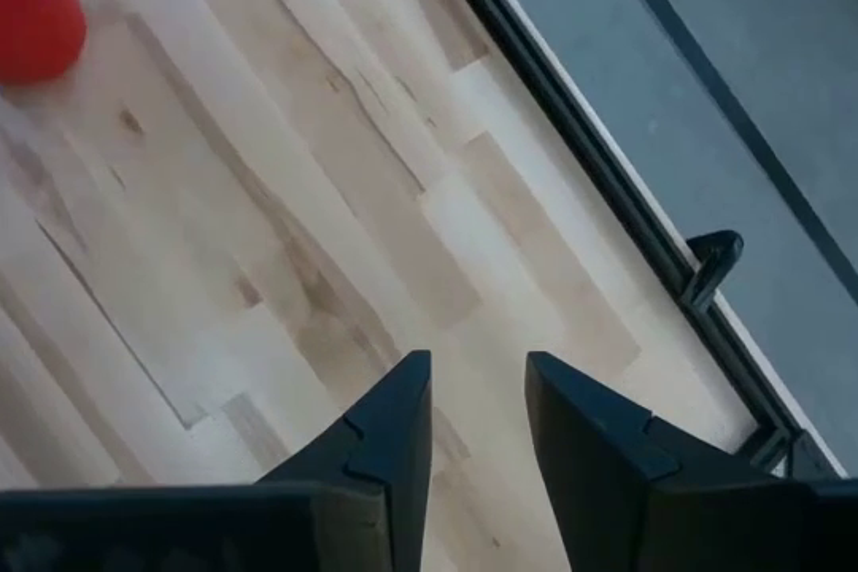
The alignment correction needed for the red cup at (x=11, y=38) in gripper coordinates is 261 mm left and 84 mm up.
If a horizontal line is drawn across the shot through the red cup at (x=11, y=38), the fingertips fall below it.
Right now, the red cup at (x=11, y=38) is 360 mm from the gripper tips.
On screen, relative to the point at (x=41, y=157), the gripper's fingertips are lower.
